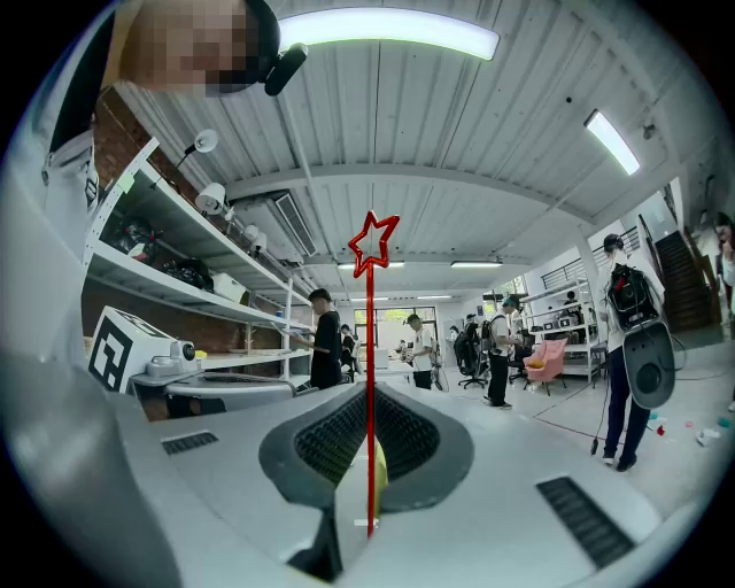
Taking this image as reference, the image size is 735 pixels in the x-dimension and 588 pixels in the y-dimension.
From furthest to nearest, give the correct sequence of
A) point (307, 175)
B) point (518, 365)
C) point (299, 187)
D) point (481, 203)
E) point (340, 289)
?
point (340, 289) → point (518, 365) → point (481, 203) → point (299, 187) → point (307, 175)

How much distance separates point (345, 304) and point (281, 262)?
8.788 ft

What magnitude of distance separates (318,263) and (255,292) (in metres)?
1.486

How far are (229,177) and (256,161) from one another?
47.9cm

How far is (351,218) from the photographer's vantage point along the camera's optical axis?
8.435ft

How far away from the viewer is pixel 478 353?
3.458 meters

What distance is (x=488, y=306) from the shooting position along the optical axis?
5.615 m

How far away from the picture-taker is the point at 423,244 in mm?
3321

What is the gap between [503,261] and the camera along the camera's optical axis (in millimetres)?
3635

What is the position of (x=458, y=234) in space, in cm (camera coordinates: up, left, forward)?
(111.7, -167.3, 297.8)

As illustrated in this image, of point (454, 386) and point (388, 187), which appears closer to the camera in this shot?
point (388, 187)

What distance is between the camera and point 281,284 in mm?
2072

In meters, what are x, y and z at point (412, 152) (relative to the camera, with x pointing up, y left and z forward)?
(1.508, -0.454, 1.516)

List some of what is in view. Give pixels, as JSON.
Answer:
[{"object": "star stick", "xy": [371, 343]}]

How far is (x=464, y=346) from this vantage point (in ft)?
11.714

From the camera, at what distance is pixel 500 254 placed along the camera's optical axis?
3502 mm

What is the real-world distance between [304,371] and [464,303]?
540.7cm

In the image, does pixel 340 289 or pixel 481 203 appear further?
pixel 340 289
